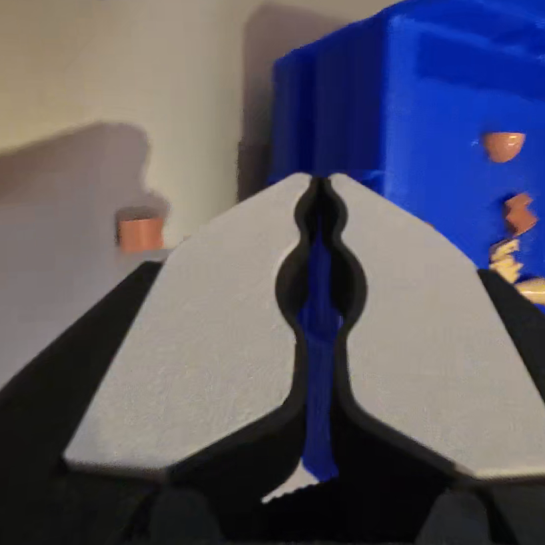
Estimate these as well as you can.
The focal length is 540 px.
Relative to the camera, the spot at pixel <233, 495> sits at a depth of 75 millimeters.
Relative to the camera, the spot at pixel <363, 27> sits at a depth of 206 millimeters.
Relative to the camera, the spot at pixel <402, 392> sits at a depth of 74 millimeters.
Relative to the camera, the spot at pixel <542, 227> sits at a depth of 317 millimeters.
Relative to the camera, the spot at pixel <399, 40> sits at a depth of 195 millimeters.
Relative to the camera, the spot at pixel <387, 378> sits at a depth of 76 millimeters.
